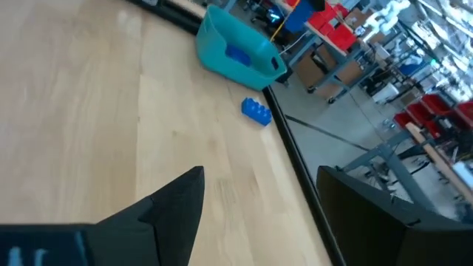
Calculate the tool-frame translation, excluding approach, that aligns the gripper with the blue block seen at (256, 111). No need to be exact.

Right 3 cm / down 7 cm.

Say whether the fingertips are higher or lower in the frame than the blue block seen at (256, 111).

Lower.

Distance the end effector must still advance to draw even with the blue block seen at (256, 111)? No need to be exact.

36 cm.

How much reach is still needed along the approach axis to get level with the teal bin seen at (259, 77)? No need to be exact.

44 cm.

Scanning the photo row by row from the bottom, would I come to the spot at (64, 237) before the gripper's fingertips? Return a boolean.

True.

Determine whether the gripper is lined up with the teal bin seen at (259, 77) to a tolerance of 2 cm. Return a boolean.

False

